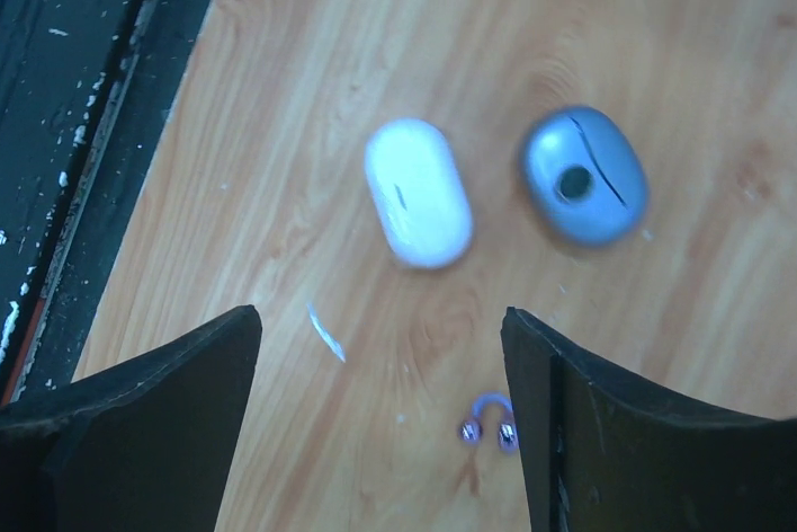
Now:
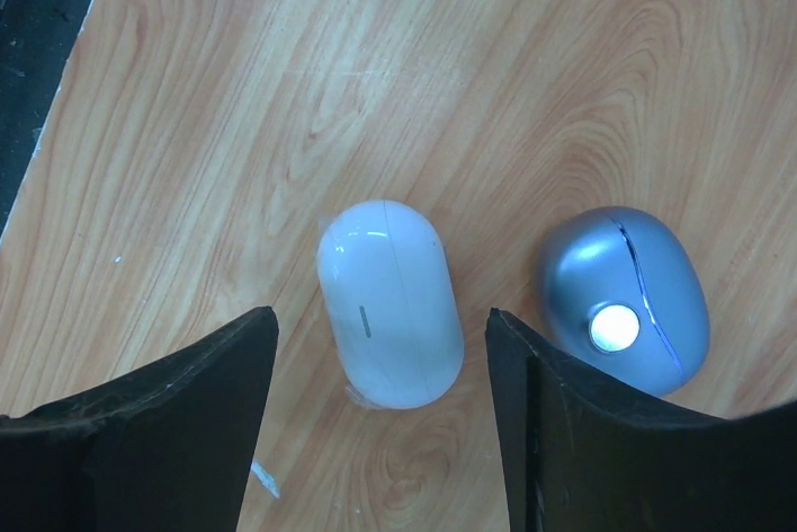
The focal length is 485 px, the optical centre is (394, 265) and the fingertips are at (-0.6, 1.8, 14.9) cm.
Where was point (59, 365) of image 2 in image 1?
[183, 269]
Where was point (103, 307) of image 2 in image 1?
[214, 222]
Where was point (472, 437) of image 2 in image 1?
[488, 301]
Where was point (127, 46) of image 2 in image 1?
[229, 43]
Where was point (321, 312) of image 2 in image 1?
[369, 205]
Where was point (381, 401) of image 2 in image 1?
[417, 261]
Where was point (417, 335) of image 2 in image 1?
[438, 208]
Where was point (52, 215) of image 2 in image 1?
[177, 164]
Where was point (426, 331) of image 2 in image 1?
[444, 206]
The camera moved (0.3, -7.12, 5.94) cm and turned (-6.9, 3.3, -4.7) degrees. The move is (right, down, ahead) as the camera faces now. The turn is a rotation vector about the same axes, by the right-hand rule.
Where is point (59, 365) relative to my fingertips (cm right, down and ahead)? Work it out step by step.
Same point in image 1: (183, 269)
Lens distortion: small
Corrected for the turn = (183, 269) rotated by (6.9, -3.3, 4.7) degrees = (150, 191)
Disparity in y = 191 − 365 = -174 px
Pixels from centre = 191 − 265 = -74 px
Depth = (focal length × move down − pixels from centre × move ahead) / disparity = (485 × (-7.12) − (-74) × 5.94) / (-174) = (-3453.2 − (-439.56)) / (-174) = -3013.64 / (-174) = 17.3 cm
Right of the camera ≈ -12.1 cm
Down from the camera ≈ 3.6 cm
Offset = (right, down, depth) − fingertips = (-12.1, 3.6, 17.3) − (-0.6, 1.8, 14.9) = (-11.5, 1.8, 2.4) cm
If I closed now, would that point be between the fingertips? no
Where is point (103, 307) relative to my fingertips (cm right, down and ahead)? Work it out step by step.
Same point in image 1: (214, 222)
Lens distortion: small
Corrected for the turn = (214, 222) rotated by (6.9, -3.3, 4.7) degrees = (184, 144)
Disparity in y = 144 − 307 = -163 px
Pixels from centre = 144 − 265 = -121 px
Depth = (focal length × move down − pixels from centre × move ahead) / disparity = (485 × (-7.12) − (-121) × 5.94) / (-163) = (-3453.2 − (-718.74)) / (-163) = -2734.46 / (-163) = 16.8 cm
Right of the camera ≈ -10.3 cm
Down from the camera ≈ 1.4 cm
Offset = (right, down, depth) − fingertips = (-10.3, 1.4, 16.8) − (-0.6, 1.8, 14.9) = (-9.7, -0.4, 1.9) cm
If I closed now, would that point be between the fingertips? no
